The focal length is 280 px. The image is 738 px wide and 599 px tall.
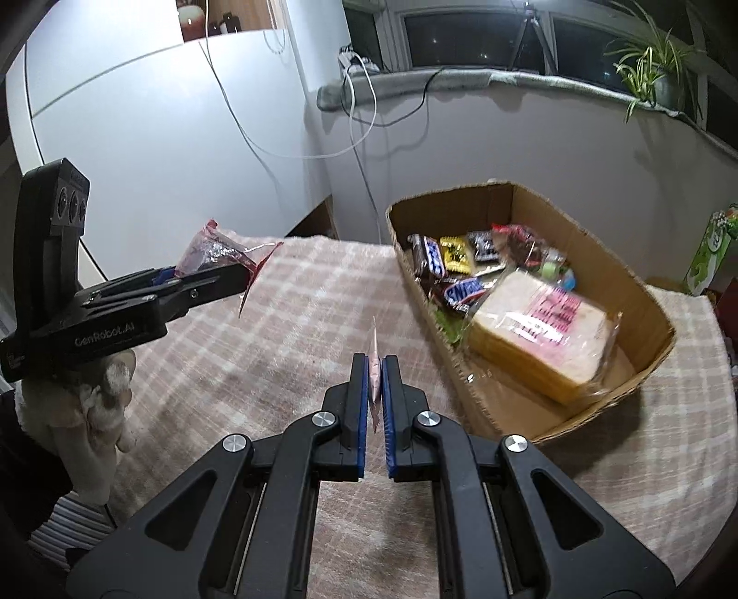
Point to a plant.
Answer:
(646, 60)

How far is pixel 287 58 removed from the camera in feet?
1.64

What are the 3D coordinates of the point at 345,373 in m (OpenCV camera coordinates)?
(-0.021, 0.068, 0.225)

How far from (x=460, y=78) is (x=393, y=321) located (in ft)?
1.73

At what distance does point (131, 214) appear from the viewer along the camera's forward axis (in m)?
0.32

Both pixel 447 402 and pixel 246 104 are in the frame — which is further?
pixel 246 104

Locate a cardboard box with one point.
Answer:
(646,295)

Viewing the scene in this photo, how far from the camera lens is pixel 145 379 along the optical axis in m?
0.24

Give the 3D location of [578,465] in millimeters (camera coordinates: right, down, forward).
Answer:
(142, 120, 127)

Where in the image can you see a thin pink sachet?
(375, 364)

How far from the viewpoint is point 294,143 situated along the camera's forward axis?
2.040 feet

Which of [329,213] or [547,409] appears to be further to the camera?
[329,213]

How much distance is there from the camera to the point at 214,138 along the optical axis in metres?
0.42

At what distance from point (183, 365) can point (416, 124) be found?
63.6 cm

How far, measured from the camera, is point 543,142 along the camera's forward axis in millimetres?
459

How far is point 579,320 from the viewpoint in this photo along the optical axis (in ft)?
0.54

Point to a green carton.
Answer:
(708,249)

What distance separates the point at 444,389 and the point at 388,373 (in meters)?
0.11

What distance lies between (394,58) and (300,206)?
94.0 cm

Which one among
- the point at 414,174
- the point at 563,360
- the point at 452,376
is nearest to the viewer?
the point at 563,360

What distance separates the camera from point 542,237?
0.27 metres
